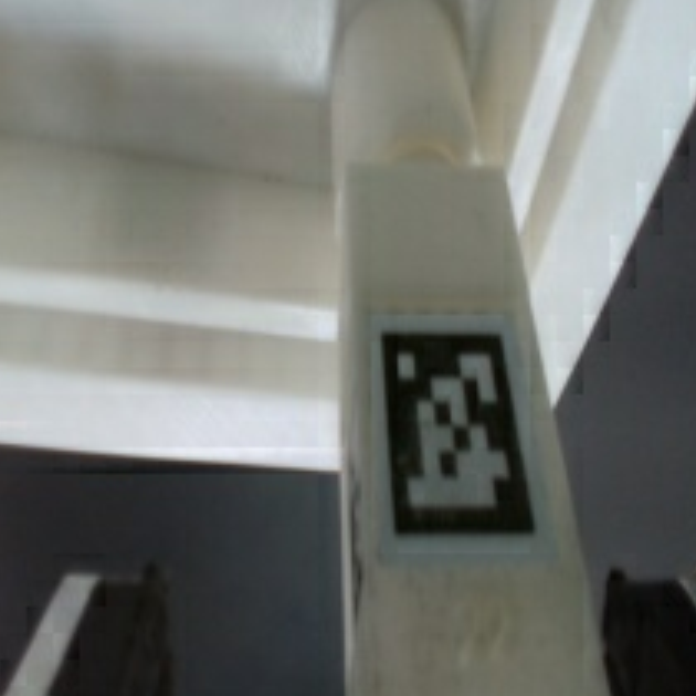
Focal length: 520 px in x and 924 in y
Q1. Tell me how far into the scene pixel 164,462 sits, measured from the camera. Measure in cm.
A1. 20.4

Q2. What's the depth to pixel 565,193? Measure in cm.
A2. 11.6

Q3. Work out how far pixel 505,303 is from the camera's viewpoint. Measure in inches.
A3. 3.6

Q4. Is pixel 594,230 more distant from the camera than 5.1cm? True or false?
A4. true

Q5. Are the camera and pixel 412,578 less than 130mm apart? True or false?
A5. true

